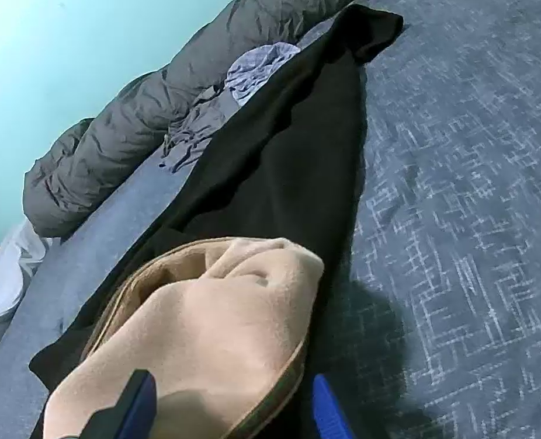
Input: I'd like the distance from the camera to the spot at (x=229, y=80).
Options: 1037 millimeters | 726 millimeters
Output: 726 millimeters
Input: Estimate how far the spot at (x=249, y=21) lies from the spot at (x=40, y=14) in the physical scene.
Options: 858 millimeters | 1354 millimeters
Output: 858 millimeters
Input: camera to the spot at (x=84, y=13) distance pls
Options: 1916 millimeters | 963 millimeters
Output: 963 millimeters
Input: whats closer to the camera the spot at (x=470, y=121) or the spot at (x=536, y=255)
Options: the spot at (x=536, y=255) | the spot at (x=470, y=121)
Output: the spot at (x=536, y=255)
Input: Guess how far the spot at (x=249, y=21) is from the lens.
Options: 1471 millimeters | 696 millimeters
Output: 696 millimeters
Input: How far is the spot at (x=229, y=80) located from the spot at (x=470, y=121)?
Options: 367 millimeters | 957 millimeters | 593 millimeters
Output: 593 millimeters
